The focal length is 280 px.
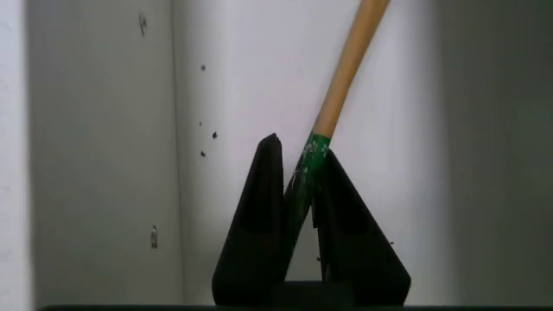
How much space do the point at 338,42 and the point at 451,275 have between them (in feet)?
0.580

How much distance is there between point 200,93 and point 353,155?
111 millimetres

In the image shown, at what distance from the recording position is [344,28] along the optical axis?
191mm

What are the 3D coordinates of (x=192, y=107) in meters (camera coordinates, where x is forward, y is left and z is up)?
(0.185, 0.055, 0.032)

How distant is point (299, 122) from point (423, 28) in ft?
0.369

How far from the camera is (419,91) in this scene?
0.637 ft

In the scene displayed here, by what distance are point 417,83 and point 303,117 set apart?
85mm

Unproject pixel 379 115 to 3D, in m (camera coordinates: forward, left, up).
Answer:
(0.192, -0.072, 0.028)

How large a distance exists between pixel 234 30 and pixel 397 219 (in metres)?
0.169

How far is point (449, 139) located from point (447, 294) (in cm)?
10.6

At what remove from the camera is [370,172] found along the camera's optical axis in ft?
0.623

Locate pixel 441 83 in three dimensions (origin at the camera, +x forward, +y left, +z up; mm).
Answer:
(193, -116, 50)

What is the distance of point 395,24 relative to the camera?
19.5 cm

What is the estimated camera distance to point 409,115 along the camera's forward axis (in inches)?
7.62

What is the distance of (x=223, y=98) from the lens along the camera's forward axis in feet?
0.613

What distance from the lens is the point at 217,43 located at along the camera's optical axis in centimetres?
18.8

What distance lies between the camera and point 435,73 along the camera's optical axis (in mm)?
194

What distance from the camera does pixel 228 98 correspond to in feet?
0.613
